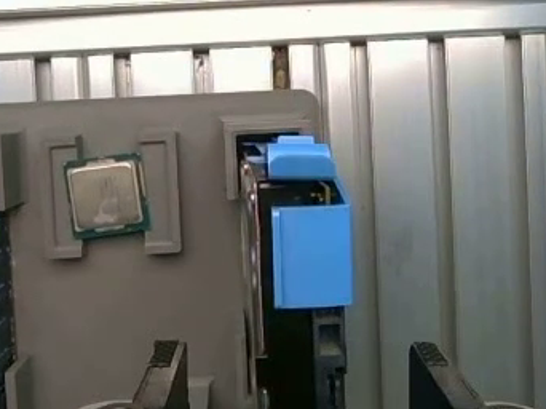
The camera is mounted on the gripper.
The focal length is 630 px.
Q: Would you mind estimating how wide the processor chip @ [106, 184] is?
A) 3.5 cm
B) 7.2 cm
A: A
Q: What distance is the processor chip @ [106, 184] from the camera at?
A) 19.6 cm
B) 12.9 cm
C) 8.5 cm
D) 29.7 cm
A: D
